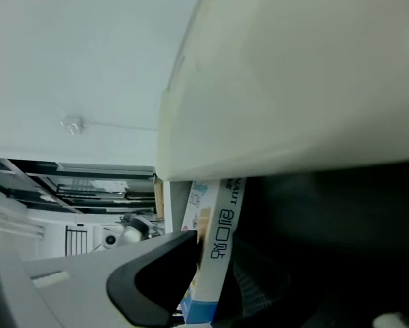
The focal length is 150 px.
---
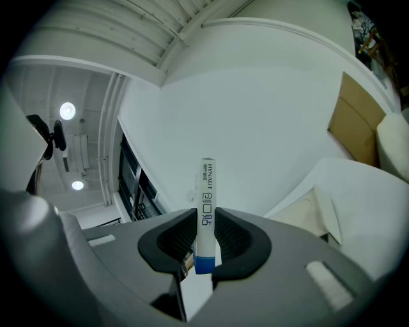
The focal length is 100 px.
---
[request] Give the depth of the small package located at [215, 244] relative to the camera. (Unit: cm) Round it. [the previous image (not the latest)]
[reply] ~10 cm.
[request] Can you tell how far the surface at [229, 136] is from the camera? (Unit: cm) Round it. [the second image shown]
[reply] ~67 cm.
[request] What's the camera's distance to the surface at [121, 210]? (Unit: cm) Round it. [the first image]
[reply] ~316 cm.
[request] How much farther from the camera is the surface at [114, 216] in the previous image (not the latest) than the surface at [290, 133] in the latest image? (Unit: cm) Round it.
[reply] 293 cm.
